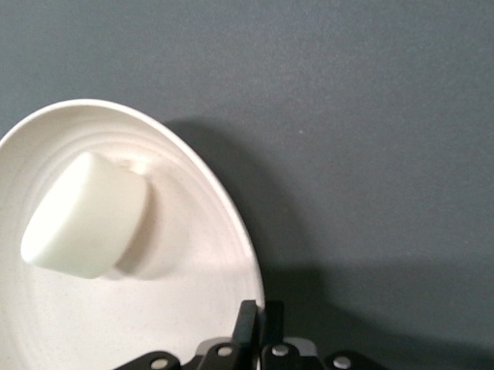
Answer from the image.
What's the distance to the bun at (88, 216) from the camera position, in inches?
6.4 inches
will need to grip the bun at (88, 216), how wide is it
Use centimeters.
4.2 centimeters
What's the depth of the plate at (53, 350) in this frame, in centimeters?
21.1 centimeters
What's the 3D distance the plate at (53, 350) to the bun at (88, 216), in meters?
0.103 meters
